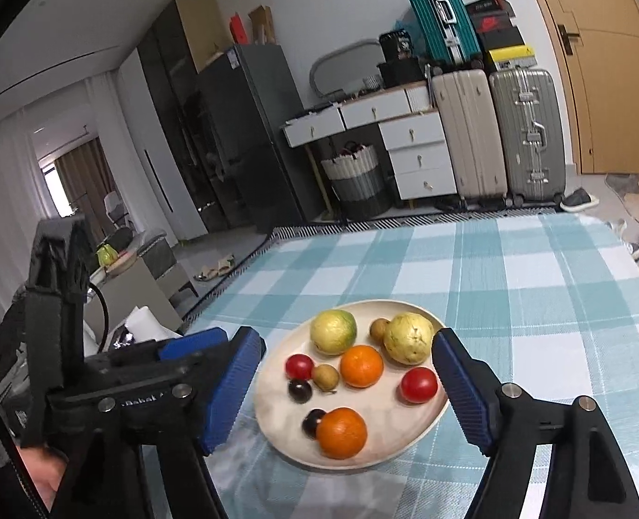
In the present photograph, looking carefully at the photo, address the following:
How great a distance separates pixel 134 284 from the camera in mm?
1212

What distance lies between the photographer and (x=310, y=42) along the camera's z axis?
1961 mm

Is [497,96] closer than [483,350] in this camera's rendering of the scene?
No

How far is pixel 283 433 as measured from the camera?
26.0cm

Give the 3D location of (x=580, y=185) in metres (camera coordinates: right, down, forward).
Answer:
(1.961, -0.583, 1.435)

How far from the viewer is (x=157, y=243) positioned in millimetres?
1729

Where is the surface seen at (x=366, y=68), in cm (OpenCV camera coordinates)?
(32.9, -149.3, 184.3)

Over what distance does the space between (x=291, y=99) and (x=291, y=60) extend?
433 mm

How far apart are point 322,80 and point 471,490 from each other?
2554 mm

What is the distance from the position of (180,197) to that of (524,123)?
3.504m

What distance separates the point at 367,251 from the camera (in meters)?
0.564

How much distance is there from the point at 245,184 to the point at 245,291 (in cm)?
210.3

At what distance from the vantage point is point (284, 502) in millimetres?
198

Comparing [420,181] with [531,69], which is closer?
[531,69]

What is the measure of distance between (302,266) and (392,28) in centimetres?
216.1

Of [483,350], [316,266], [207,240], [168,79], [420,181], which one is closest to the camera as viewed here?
[483,350]

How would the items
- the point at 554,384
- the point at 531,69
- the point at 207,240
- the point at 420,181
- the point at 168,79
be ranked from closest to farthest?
the point at 554,384, the point at 531,69, the point at 420,181, the point at 168,79, the point at 207,240

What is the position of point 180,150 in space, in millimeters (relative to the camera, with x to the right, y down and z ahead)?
(-1592, -1212, 2789)

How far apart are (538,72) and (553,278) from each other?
161.2 cm

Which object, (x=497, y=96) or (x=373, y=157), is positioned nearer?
(x=497, y=96)

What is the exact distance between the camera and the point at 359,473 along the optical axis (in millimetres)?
206

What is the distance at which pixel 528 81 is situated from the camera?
1.076 meters

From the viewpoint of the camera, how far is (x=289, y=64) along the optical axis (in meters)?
2.160
